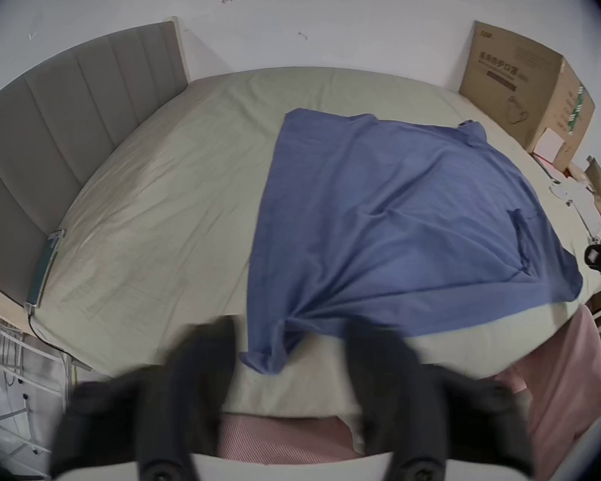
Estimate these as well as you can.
<question>ok so the spot at pixel (175, 166) and the spot at pixel (129, 144), which one is further away from the camera in this shot
Use a full sentence.</question>
<answer>Between the spot at pixel (129, 144) and the spot at pixel (175, 166), the one that lies farther from the camera is the spot at pixel (129, 144).</answer>
<question>For this image, is the spot at pixel (357, 297) less than 480 mm away from the camera? Yes or no?</question>
<answer>Yes.</answer>
<question>From the spot at pixel (175, 166), how far is the spot at pixel (351, 75)? Use a full sentence.</question>
<answer>A straight line from the spot at pixel (175, 166) to the spot at pixel (351, 75) would be 798 mm long.</answer>
<question>What's the camera depth reading for the spot at pixel (391, 82)? Use a full sentence.</question>
<answer>Seen from the camera, the spot at pixel (391, 82) lies at a depth of 692 mm.</answer>
<question>Taking the spot at pixel (273, 259) as the reference, how far behind it is the spot at pixel (351, 75) in depth? Use a full sentence.</question>
<answer>Measured from the camera, the spot at pixel (351, 75) sits behind the spot at pixel (273, 259) by 466 mm.</answer>
